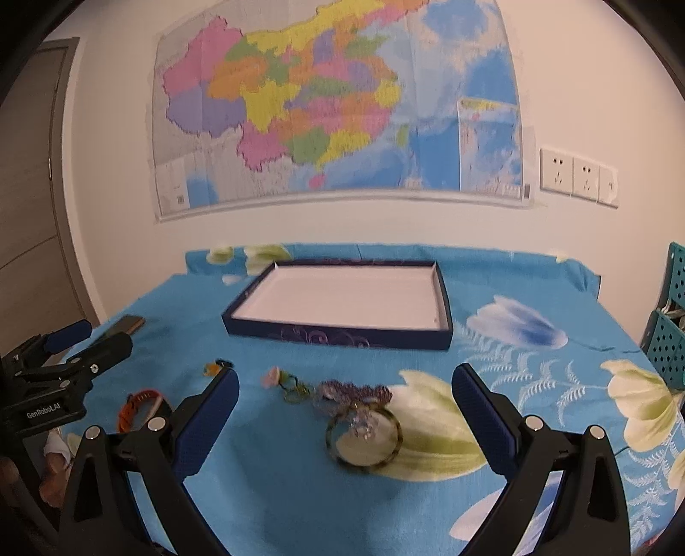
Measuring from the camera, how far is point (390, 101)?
38.3 centimetres

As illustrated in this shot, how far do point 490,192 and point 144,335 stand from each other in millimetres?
676

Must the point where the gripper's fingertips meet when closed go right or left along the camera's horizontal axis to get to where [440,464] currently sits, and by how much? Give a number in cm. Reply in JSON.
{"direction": "right", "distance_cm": 7.4}

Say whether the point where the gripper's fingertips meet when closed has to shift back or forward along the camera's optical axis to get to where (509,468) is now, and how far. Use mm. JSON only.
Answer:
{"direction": "back", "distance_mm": 75}

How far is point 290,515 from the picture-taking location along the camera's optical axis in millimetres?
136

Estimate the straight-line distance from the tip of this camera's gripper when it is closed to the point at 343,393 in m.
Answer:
0.126

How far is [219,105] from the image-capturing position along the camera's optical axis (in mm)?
439

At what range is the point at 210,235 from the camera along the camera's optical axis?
60.0 centimetres

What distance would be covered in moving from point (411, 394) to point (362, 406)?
53 millimetres

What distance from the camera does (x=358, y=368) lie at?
0.906 ft

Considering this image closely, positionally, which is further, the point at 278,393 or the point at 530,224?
the point at 530,224

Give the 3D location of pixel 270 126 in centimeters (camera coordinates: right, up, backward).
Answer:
(-15.3, 35.3, -44.9)

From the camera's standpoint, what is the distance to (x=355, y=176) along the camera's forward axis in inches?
18.50

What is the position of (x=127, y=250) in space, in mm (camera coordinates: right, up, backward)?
(-794, 166, -711)

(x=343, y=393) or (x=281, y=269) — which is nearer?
(x=343, y=393)

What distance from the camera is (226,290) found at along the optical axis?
0.474 meters

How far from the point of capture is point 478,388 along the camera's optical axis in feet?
0.270

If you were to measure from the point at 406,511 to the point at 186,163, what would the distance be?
0.770m

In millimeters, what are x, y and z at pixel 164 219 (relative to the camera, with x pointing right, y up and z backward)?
(-523, 224, -612)

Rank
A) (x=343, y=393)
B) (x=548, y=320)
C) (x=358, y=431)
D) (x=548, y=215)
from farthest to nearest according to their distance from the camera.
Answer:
(x=548, y=215), (x=548, y=320), (x=343, y=393), (x=358, y=431)

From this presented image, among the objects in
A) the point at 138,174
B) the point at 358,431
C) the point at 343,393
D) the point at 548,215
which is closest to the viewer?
the point at 358,431

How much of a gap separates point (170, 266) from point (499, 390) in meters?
0.852

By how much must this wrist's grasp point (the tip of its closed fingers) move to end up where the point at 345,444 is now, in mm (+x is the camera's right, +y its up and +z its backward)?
(0, -87, -65)

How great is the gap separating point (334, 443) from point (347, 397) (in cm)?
5.0

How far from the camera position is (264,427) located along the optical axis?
211 mm

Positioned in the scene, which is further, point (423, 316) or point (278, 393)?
point (423, 316)

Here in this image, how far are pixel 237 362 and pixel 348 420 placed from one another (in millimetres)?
158
